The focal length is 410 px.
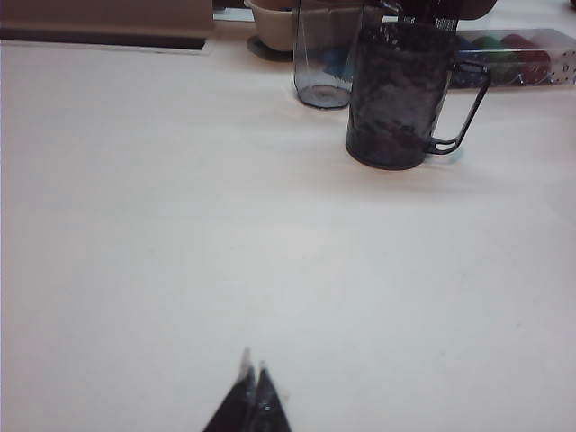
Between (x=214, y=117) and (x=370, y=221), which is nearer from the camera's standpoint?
(x=370, y=221)

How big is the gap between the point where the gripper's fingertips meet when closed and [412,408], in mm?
132

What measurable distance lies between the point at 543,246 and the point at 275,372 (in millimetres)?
206

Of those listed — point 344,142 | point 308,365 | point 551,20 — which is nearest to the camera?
point 308,365

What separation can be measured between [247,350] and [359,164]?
0.198 metres

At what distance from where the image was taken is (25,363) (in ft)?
0.678

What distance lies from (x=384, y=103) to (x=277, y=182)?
4.05 inches

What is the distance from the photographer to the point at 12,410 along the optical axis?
0.188 m

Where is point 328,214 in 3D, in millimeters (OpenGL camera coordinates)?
(26, 0, -303)

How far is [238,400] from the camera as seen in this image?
8.4 centimetres

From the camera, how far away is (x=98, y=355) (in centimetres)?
21.1

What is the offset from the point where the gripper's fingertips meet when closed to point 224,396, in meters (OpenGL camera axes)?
(-0.024, -0.050, -0.102)

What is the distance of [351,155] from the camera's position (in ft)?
1.195

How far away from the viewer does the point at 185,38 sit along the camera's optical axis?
1.928 feet

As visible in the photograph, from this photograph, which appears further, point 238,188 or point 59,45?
point 59,45

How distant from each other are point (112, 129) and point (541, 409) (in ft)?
1.267

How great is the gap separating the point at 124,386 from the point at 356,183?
0.718 ft

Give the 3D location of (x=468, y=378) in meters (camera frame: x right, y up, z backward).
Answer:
(0.089, -0.083, -0.209)

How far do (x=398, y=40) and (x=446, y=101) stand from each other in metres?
0.139

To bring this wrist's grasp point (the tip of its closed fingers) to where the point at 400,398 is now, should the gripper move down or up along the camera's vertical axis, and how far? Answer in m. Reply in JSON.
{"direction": "down", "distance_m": 0.052}

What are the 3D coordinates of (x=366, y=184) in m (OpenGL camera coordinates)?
(0.060, 0.024, -0.332)

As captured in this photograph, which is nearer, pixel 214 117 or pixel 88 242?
pixel 88 242

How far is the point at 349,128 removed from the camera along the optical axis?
0.361 m

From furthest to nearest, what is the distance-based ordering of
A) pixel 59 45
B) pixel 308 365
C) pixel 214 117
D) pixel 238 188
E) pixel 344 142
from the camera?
pixel 59 45 > pixel 214 117 > pixel 344 142 > pixel 238 188 > pixel 308 365

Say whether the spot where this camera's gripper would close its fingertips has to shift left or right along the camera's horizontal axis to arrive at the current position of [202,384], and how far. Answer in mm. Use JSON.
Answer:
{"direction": "left", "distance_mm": 36}

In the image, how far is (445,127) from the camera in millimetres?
411

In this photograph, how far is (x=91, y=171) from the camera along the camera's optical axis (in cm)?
33.3
